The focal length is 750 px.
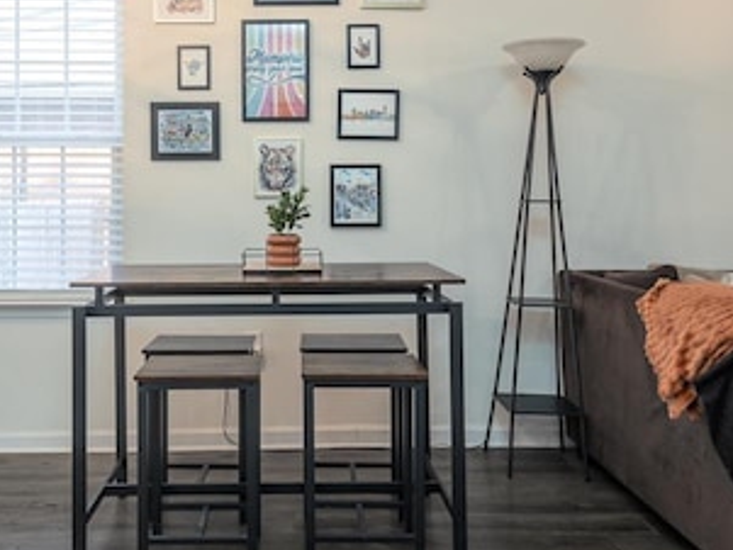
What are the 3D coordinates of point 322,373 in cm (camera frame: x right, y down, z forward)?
(-14, 29, 224)

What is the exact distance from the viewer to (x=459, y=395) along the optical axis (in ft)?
7.54

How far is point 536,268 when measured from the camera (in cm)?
360

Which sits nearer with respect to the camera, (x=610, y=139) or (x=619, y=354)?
(x=619, y=354)

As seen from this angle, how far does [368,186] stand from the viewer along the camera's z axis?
11.4 ft

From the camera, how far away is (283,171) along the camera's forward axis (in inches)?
134

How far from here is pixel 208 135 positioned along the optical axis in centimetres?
335

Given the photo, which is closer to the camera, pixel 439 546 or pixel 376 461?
pixel 439 546

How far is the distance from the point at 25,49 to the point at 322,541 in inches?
98.2

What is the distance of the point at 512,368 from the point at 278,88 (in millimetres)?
1685

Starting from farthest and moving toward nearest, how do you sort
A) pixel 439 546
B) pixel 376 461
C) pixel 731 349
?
pixel 376 461 → pixel 439 546 → pixel 731 349

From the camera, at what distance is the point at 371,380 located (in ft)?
7.34

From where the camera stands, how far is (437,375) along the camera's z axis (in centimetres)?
355

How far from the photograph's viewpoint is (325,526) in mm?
2611

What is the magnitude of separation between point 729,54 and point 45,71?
10.3 feet

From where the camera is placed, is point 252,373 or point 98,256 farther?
point 98,256

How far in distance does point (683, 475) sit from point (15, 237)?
9.26ft

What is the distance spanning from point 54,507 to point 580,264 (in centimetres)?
251

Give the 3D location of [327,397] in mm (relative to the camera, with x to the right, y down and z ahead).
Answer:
(-195, 574, 3509)

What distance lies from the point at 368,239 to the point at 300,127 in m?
0.61

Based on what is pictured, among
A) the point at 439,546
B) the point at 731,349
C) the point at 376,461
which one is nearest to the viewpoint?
the point at 731,349

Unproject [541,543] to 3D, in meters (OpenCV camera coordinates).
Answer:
(0.56, 0.88, 2.54)

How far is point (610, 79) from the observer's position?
3.58 m
